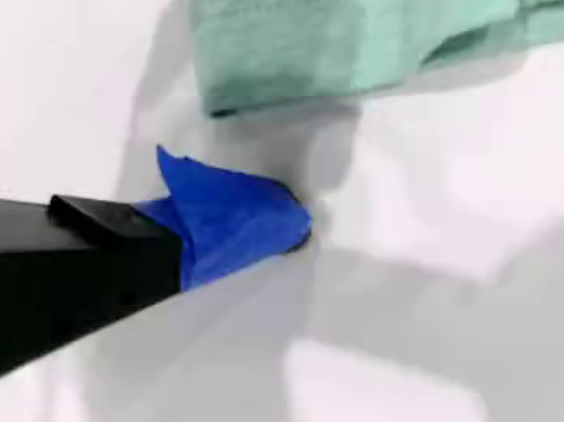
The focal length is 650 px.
- depth of pixel (555, 95): 7.2 cm
- excess range of pixel (18, 54) relative to pixel (393, 207): 5.0 cm
- camera depth of pixel (336, 344): 9.1 cm
- 3D dist pixel (18, 54) to pixel (393, 207): 8.9 cm
- pixel (377, 360) camera depth: 8.7 cm
- pixel (548, 74)-pixel (114, 145) closer to camera: pixel (548, 74)
